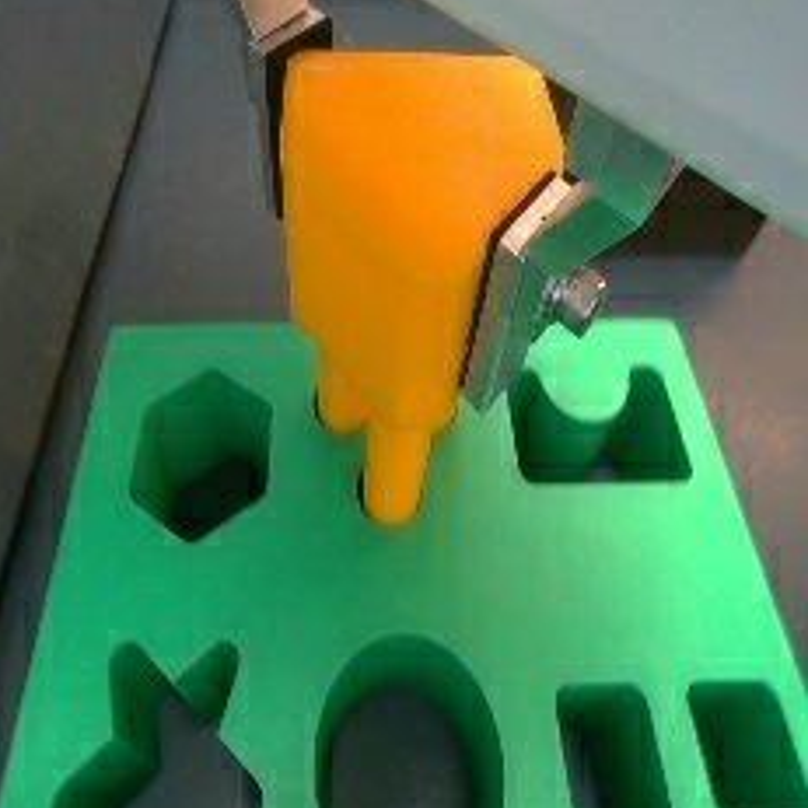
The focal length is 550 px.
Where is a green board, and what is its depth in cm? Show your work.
Location: (575, 575)
Edge pixels: (54, 573), (760, 573)
Size in pixels = 760 − 54 = 706 px
Physical size ≈ 22.9 cm
Depth = focal length × physical size ÷ size in pixels = 550 × 22.9 ÷ 706 = 17.8 cm
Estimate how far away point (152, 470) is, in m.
0.211
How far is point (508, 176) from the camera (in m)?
0.125
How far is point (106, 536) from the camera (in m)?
0.182
